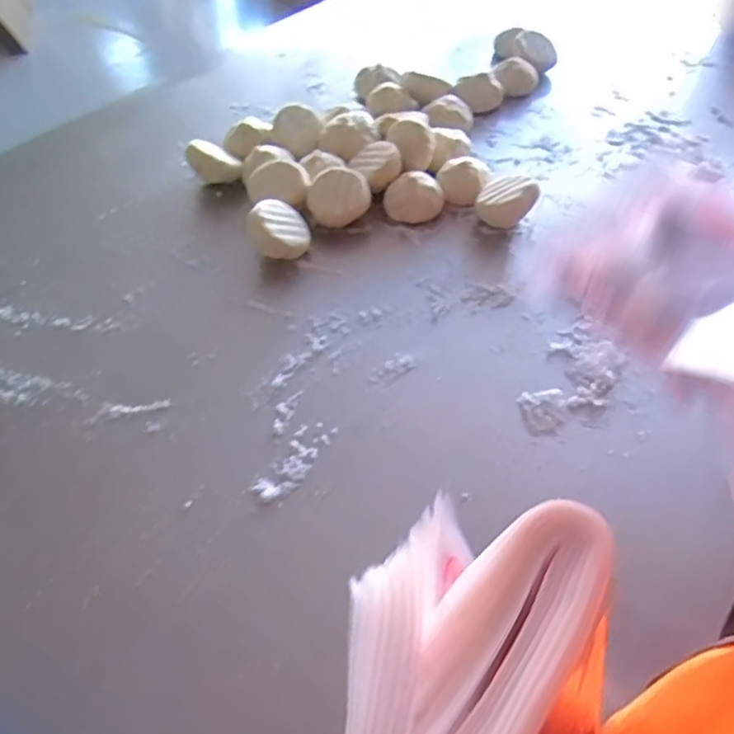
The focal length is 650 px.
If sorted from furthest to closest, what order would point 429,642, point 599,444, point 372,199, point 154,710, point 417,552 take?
point 372,199
point 599,444
point 154,710
point 417,552
point 429,642

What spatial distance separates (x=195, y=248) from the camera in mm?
809

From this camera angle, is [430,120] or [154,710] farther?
[430,120]

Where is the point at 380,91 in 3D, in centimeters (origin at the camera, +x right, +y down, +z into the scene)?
(2.1, -41.8, 98.1)

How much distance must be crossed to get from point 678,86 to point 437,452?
0.804 m

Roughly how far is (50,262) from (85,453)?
0.309 meters

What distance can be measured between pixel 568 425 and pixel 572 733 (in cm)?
32.3

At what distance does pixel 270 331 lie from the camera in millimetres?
710

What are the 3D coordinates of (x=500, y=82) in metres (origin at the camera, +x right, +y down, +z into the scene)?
(0.213, -0.455, 1.031)

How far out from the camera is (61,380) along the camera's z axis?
67.6cm

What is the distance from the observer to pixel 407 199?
0.822m

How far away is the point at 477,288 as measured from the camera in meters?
0.740

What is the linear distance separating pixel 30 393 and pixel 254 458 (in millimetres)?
255

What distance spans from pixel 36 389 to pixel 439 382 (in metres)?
0.416

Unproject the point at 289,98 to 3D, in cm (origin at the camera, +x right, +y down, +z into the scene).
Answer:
(-12.4, -43.2, 104.0)

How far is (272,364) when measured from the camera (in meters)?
0.677

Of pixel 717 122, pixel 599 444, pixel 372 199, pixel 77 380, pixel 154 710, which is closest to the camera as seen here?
pixel 154 710

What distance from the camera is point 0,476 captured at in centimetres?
60.7

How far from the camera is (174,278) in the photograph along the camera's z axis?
771 mm

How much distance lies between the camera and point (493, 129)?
968mm

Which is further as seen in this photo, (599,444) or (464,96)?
(464,96)

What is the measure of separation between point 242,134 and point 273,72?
0.254 m

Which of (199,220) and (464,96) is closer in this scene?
(199,220)
